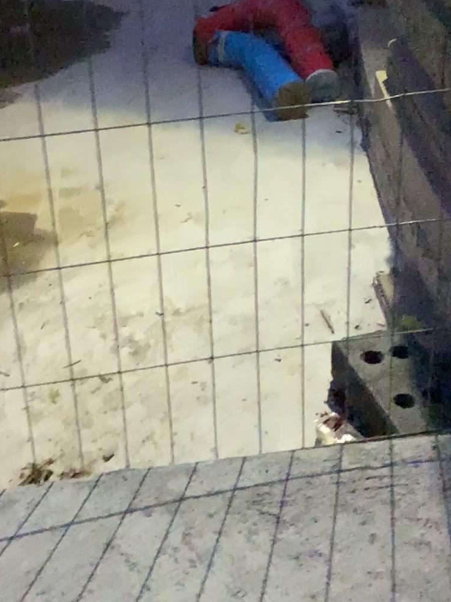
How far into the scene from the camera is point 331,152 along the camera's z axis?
4.39 m

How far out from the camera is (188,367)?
2824 millimetres

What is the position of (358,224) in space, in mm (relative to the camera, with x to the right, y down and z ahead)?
(533, -308, 3818)

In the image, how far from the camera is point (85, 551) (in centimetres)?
195

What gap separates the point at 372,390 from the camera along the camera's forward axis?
2.47 meters

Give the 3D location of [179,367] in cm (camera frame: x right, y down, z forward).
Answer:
(-13, 19, 279)

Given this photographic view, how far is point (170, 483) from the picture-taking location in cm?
211

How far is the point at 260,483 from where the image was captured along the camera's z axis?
6.87 ft

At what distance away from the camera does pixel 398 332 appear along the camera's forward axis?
8.86 ft

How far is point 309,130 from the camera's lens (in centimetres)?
460

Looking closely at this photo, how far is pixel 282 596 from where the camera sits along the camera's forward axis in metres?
1.83
